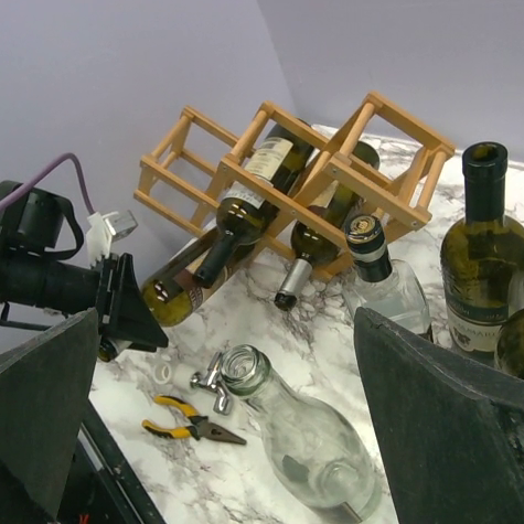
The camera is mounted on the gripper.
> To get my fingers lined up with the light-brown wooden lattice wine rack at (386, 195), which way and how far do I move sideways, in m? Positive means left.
-0.162
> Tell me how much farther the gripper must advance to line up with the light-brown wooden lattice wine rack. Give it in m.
0.269
